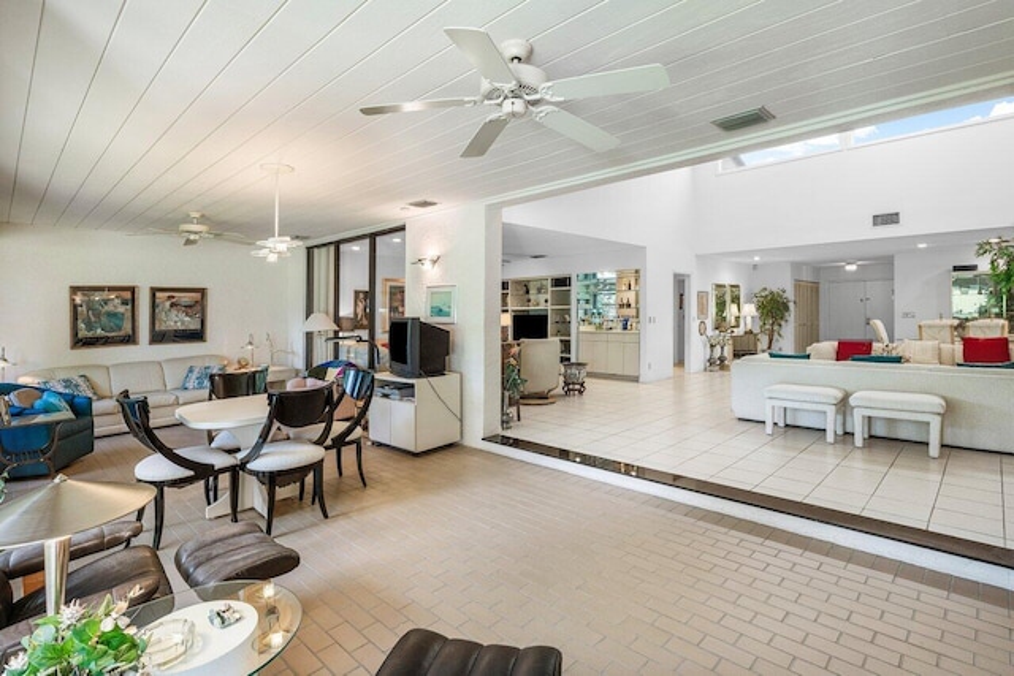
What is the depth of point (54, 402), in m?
4.80
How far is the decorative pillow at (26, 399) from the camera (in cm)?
474.6
